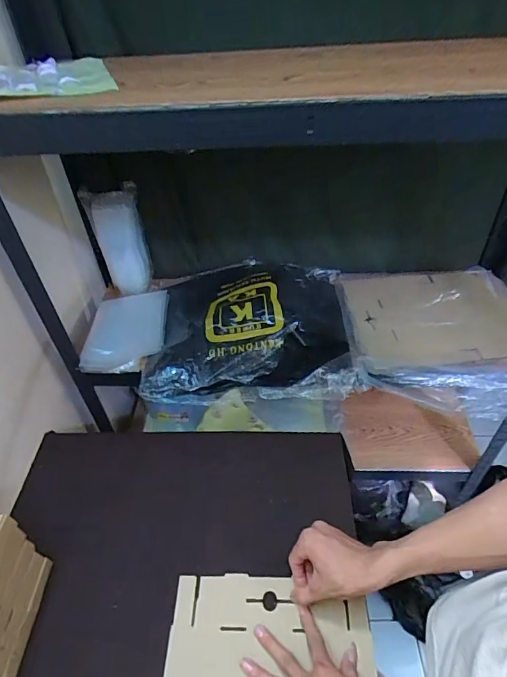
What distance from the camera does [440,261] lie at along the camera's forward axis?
3.176 ft

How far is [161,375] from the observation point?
0.757m

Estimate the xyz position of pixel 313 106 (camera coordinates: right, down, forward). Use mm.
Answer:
(69, -263, 474)

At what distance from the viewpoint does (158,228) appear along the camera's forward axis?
99.5 centimetres

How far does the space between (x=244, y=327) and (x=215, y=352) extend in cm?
7.6

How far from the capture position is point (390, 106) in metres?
0.473

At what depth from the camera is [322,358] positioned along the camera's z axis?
795 mm

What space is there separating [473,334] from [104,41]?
85.3 centimetres

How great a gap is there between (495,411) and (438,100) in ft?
1.736

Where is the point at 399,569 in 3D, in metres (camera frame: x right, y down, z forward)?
(0.166, 0.264, 0.477)

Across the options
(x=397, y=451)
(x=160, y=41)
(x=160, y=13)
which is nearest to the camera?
(x=160, y=13)

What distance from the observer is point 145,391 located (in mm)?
745

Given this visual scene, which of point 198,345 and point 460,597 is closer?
point 460,597

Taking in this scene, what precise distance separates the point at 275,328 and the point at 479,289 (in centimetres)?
45.8

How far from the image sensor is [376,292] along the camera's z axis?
901 mm

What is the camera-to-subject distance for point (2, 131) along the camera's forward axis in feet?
1.725

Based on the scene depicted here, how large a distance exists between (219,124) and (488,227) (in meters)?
0.687

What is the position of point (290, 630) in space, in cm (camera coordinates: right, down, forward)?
(4.9, 38.0, 54.5)

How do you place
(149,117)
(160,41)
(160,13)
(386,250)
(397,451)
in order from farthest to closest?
1. (397,451)
2. (386,250)
3. (160,41)
4. (160,13)
5. (149,117)

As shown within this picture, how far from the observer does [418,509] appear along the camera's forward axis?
1.288 meters

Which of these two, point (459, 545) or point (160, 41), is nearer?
point (459, 545)

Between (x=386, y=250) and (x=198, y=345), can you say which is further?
(x=386, y=250)

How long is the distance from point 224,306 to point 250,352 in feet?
0.419
